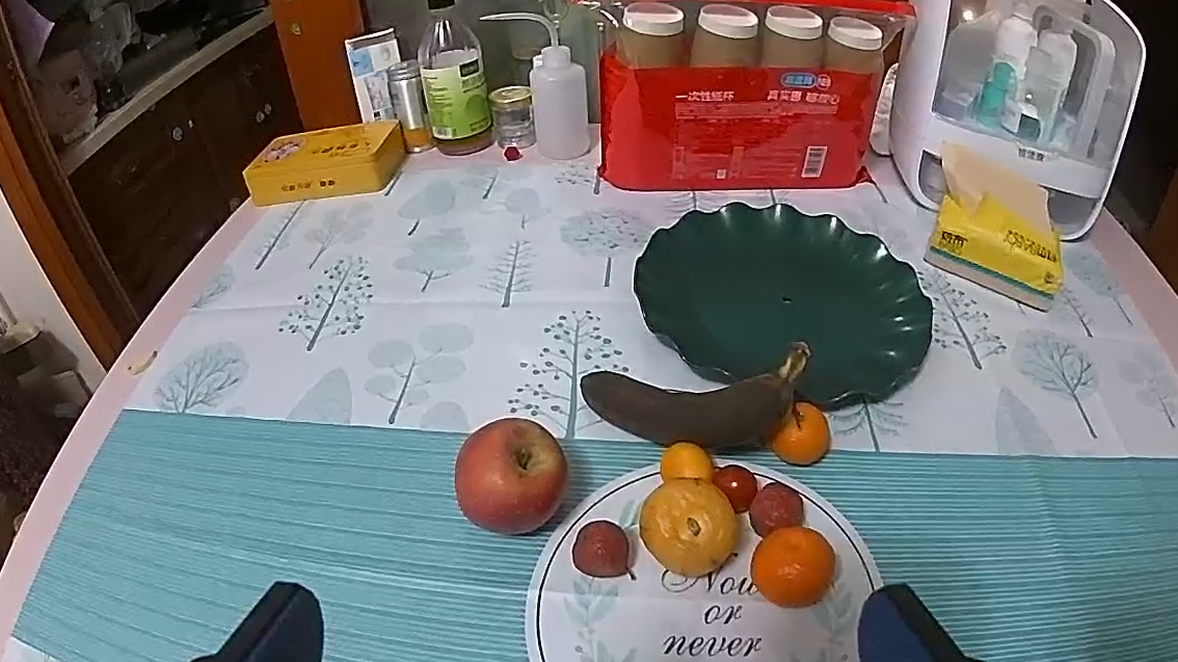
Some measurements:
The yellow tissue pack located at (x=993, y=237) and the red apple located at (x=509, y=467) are 479 mm apart.
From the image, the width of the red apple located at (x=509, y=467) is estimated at 63 mm.
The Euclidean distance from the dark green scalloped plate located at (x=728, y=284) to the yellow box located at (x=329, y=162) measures 467 mm.
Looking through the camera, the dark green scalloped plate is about 521 mm away.
